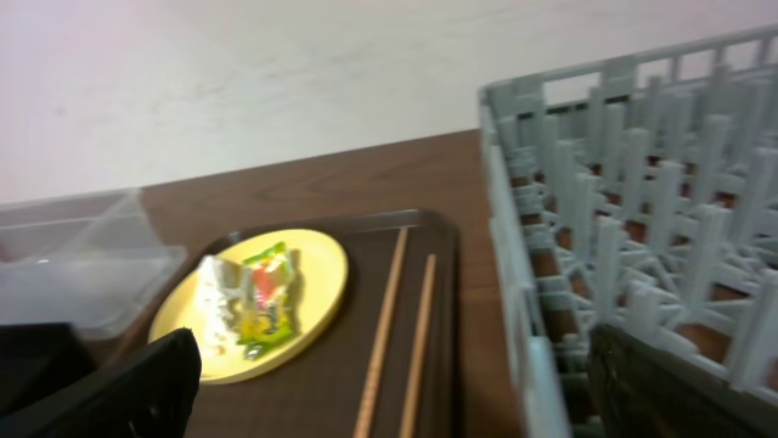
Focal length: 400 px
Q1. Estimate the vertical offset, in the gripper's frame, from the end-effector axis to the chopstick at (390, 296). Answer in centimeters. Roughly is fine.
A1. Move the gripper 13 cm down.

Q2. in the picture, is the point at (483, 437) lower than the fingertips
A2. Yes.

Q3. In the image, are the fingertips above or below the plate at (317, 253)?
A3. The fingertips appear below the plate at (317, 253) in the image.

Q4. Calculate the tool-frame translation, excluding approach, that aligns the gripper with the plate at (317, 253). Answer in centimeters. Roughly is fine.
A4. The gripper should go 7 cm to the left and 13 cm down.

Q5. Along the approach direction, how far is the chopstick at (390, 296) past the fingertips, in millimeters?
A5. Looks like 207 mm.

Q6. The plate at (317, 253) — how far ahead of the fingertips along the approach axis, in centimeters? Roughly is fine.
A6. I'd say 28 cm.

